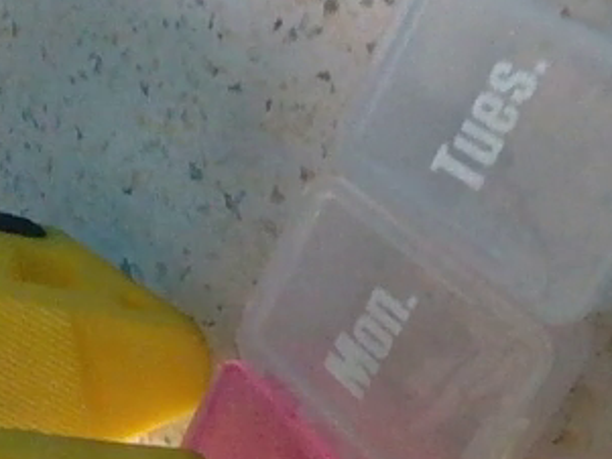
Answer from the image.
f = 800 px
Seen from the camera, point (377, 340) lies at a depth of 3.7 inches.
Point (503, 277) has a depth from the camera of 3.3 inches.
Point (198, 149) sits 5.9 inches from the camera.
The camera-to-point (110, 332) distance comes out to 5.0 inches.
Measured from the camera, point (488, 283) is 3.3 inches away.
